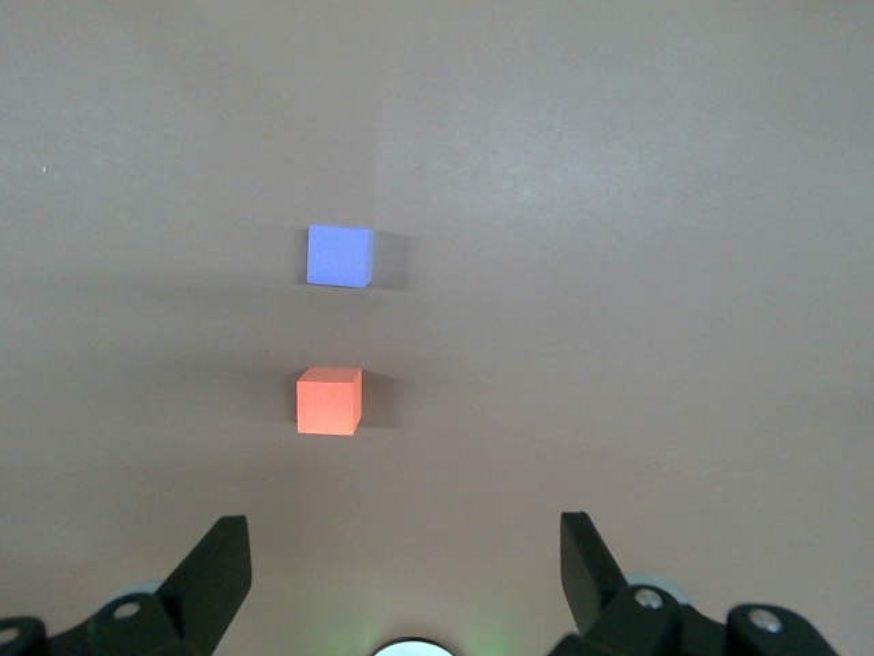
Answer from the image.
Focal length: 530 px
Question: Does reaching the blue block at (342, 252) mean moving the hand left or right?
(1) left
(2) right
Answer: (1) left

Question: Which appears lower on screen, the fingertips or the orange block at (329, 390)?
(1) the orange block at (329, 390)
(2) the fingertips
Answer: (2) the fingertips

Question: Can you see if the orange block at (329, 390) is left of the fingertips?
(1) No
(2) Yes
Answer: (2) Yes

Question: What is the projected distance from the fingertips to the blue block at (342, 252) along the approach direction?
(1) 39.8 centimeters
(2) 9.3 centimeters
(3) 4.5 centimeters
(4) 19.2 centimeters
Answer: (1) 39.8 centimeters

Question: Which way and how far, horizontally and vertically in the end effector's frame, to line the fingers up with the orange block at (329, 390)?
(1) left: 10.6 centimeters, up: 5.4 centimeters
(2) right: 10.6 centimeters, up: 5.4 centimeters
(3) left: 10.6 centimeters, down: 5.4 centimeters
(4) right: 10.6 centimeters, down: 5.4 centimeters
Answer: (3) left: 10.6 centimeters, down: 5.4 centimeters

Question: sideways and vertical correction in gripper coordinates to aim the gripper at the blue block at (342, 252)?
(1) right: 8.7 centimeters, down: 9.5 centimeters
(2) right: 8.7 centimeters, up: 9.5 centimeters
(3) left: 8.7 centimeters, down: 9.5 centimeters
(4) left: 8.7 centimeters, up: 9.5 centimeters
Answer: (4) left: 8.7 centimeters, up: 9.5 centimeters

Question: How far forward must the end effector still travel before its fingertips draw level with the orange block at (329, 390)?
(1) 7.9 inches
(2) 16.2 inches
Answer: (2) 16.2 inches

